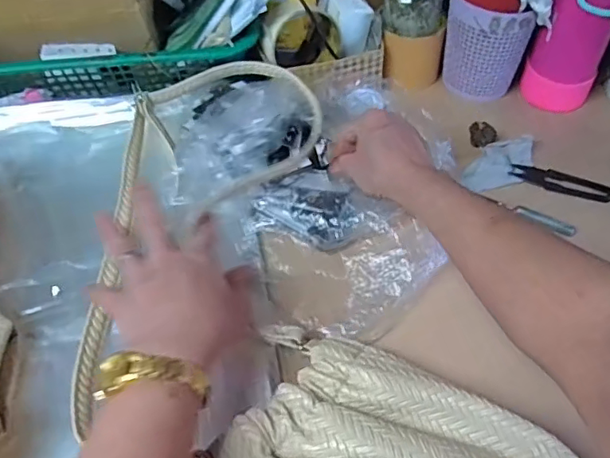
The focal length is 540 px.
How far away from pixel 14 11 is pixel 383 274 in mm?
444

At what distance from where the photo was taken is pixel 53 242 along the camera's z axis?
0.489m

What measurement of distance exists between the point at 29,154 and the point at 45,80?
0.079 meters

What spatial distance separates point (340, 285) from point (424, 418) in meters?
0.136

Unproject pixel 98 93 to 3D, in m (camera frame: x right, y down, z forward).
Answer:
(-0.216, -0.143, 0.586)

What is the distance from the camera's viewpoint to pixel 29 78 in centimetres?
56.5

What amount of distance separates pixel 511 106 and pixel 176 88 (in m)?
0.375

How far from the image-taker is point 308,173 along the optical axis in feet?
1.745

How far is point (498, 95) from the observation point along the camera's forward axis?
59.7 centimetres

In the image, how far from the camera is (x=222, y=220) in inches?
19.16

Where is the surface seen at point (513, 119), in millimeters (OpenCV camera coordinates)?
(243, -127, 599)

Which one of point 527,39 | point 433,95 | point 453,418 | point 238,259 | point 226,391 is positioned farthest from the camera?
point 433,95

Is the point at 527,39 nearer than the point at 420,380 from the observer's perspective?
No

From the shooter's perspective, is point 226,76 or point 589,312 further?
point 226,76

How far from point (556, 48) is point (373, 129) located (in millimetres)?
244

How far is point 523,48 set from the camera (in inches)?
21.62

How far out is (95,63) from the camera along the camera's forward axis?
1.824ft

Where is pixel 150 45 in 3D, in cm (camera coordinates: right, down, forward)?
(-16.9, -20.2, 60.3)

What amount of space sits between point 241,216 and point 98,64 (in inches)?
8.71

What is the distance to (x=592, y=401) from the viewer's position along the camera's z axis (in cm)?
27.5

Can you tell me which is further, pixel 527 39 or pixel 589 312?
pixel 527 39

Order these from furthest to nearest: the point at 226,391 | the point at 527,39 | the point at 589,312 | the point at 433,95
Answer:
the point at 433,95 → the point at 527,39 → the point at 226,391 → the point at 589,312

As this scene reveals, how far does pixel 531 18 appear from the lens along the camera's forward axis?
50.8 centimetres
